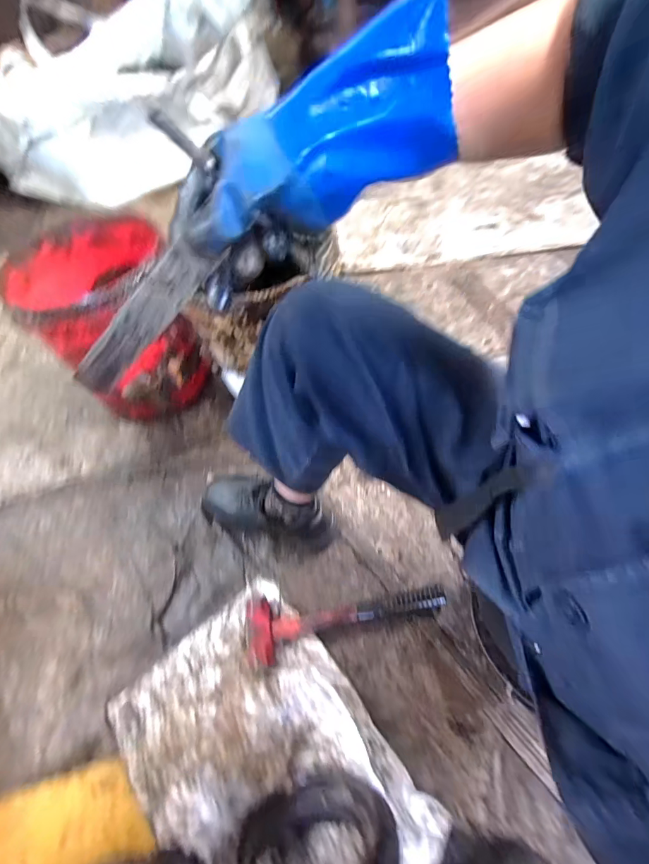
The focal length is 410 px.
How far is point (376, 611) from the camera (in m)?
0.625
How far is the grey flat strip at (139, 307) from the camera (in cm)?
36.1
